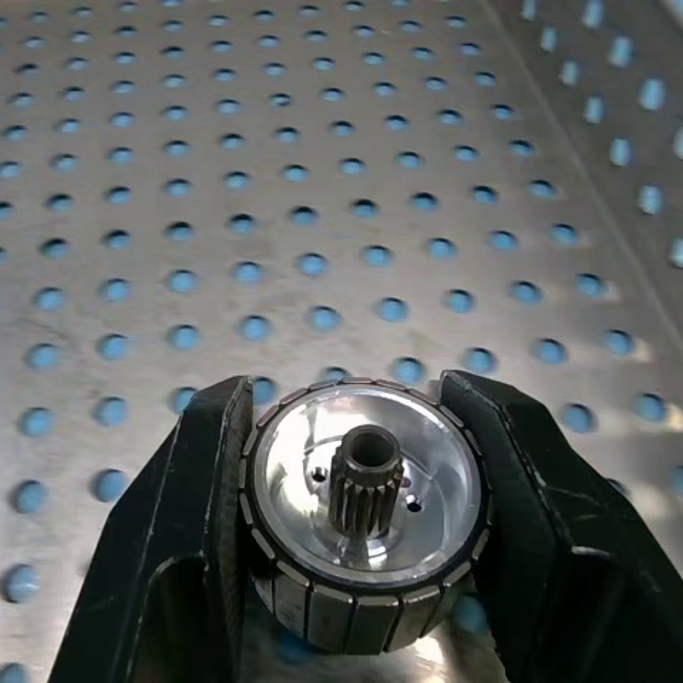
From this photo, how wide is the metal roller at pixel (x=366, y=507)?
3.3cm.

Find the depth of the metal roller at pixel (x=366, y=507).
7.4cm.

